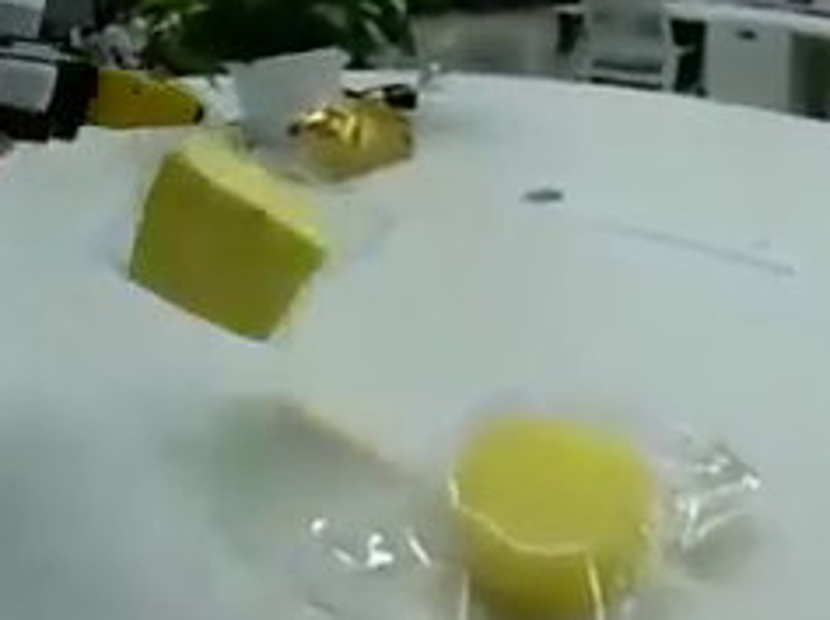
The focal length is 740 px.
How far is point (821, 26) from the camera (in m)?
2.53
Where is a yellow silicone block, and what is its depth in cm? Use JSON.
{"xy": [229, 250], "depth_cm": 30.0}
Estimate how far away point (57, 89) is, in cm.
27.0
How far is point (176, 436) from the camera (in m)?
0.39
